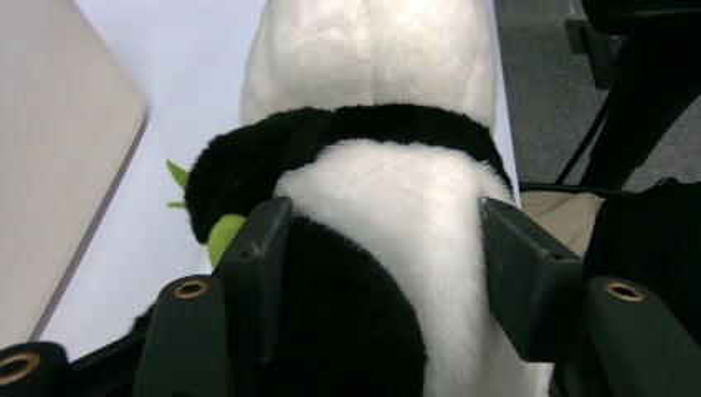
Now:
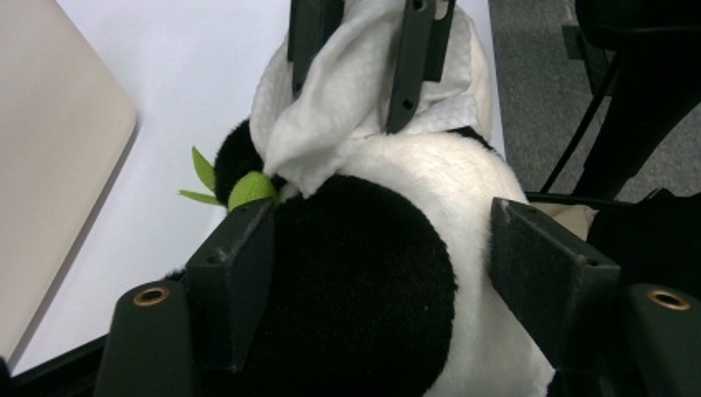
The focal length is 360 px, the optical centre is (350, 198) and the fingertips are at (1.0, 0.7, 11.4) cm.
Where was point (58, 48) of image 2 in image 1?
[72, 41]
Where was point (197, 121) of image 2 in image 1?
[202, 113]
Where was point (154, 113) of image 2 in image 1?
[161, 105]
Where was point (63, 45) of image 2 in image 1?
[77, 37]
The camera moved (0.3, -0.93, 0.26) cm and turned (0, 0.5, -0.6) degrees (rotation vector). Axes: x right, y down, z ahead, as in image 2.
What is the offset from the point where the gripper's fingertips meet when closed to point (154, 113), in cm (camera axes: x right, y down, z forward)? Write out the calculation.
Match in image 1: (161, 105)
Lens distortion: small
Corrected for the turn = (161, 105) rotated by (0, -0.5, 0.6) degrees = (158, 103)
Parallax in y = 103 - 113 = -10 px
Pixels from centre = 103 - 198 = -95 px
Depth = (focal length * move down - pixels from centre * move ahead) / parallax = (360 * (-0.93) - (-95) * 0.26) / (-10) = (-334.8 - (-24.7)) / (-10) = -310.1 / (-10) = 31.0 cm
Right of the camera = (x - centre x) * depth / focal length = (154 - 350) * 31.0 / 360 = -16.9 cm
Down from the camera = (y - centre y) * depth / focal length = (113 - 198) * 31.0 / 360 = -7.3 cm
From the fingertips = (right, down, depth) - fingertips = (-16.9, -7.3, 31.0) - (1.0, 0.7, 11.4) = (-17.9, -8.0, 19.6) cm
Is that point where the fingertips would close? no
